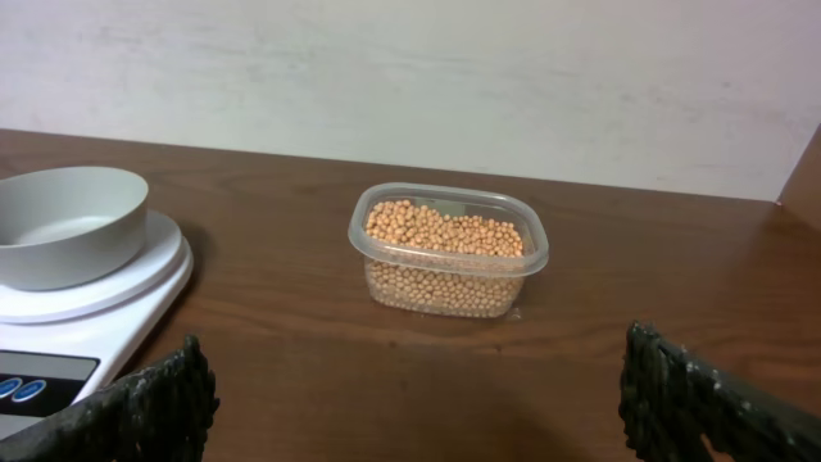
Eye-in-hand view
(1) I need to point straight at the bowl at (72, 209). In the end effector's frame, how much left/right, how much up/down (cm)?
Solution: Left 27.9 centimeters, down 5.7 centimeters
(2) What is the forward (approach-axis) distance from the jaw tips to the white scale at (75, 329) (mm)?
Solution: Around 150 millimeters
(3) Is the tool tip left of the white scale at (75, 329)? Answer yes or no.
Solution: No
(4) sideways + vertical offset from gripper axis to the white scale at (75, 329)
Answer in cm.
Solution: Left 22.4 centimeters, down 10.5 centimeters
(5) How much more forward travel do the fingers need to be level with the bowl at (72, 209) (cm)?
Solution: Around 24.4 centimeters
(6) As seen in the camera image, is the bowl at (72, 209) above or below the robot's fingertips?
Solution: Above
